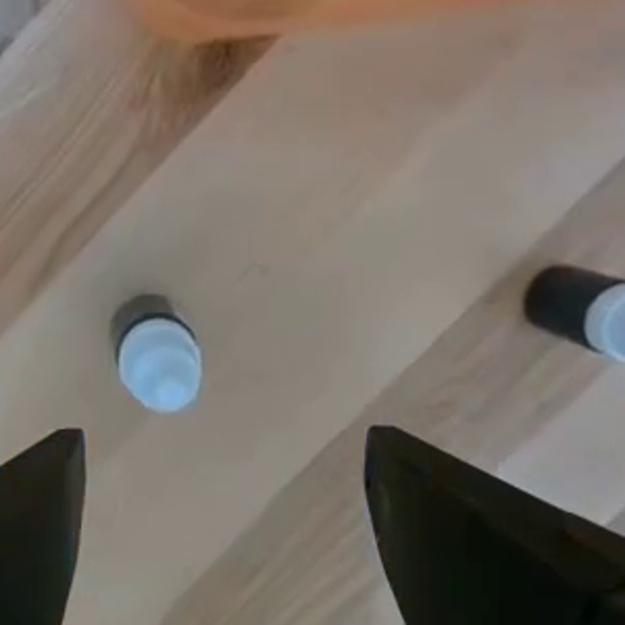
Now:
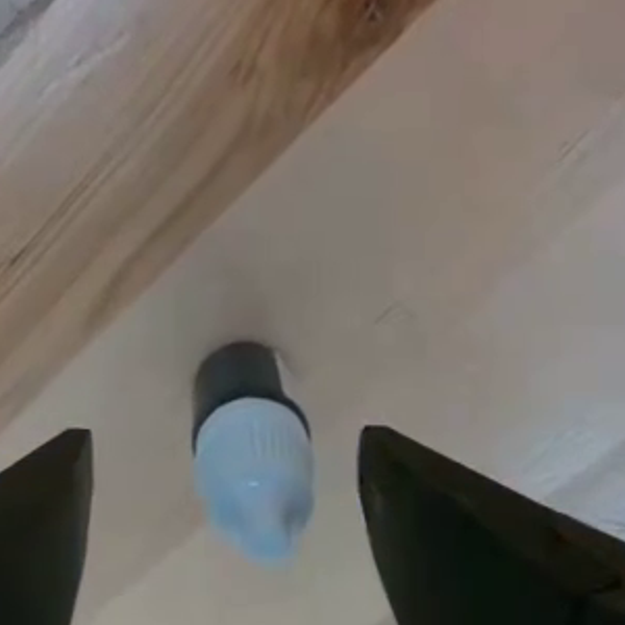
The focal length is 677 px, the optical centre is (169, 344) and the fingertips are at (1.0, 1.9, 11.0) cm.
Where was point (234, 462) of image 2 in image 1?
[146, 363]
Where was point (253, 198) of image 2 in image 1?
[150, 188]
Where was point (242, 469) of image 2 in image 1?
[151, 363]
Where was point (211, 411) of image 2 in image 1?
[127, 332]
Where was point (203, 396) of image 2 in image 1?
[119, 330]
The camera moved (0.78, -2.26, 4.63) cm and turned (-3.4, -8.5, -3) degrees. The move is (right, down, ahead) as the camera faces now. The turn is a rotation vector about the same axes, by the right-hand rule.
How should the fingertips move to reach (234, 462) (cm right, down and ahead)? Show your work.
In image 1: (146, 363)
Lens distortion: small
With the camera's turn undone = (146, 363) rotated by (3.4, 8.5, 3) degrees = (247, 324)
Shift in y = 324 - 462 = -138 px
Pixels from centre = 324 - 344 = -20 px
Depth = (focal length * move down - pixels from centre * move ahead) / shift = (677 * (-2.26) - (-20) * 4.63) / (-138) = (-1530.02 - (-92.6)) / (-138) = -1437.42 / (-138) = 10.4 cm
Right of the camera = (x - centre x) * depth / focal length = (234 - 169) * 10.4 / 677 = 1.0 cm
Down from the camera = (y - centre y) * depth / focal length = (462 - 344) * 10.4 / 677 = 1.8 cm
Offset = (right, down, depth) - fingertips = (1.0, 1.8, 10.4) - (1.0, 1.9, 11.0) = (0.0, -0.1, -0.6) cm
Between the fingers? yes
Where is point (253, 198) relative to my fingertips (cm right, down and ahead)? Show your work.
In image 1: (150, 188)
Lens distortion: small
With the camera's turn undone = (150, 188) rotated by (3.4, 8.5, 3) degrees = (261, 145)
Shift in y = 145 - 198 = -53 px
Pixels from centre = 145 - 344 = -199 px
Depth = (focal length * move down - pixels from centre * move ahead) / shift = (677 * (-2.26) - (-199) * 4.63) / (-53) = (-1530.02 - (-921.37)) / (-53) = -608.65 / (-53) = 11.5 cm
Right of the camera = (x - centre x) * depth / focal length = (253 - 169) * 11.5 / 677 = 1.4 cm
Down from the camera = (y - centre y) * depth / focal length = (198 - 344) * 11.5 / 677 = -2.5 cm
Offset = (right, down, depth) - fingertips = (1.4, -2.5, 11.5) - (1.0, 1.9, 11.0) = (0.4, -4.4, 0.5) cm
Between the fingers? no
